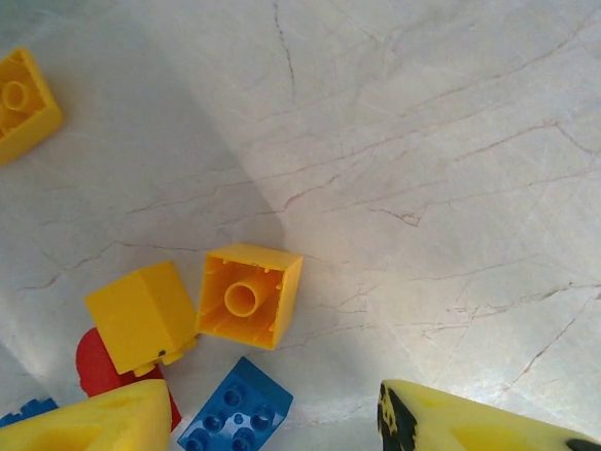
**Let me know if the yellow lego at (x=7, y=112) or the side-lying blue brick at (x=247, y=407) is nearer to the fingertips.**
The side-lying blue brick, it's closer.

**How far should the end effector advance along its axis to be level with the red lego at (x=99, y=376)?**
About 0.070m along the axis.

**Gripper needs to go left or right to reach the red lego at (x=99, y=376)?**
left

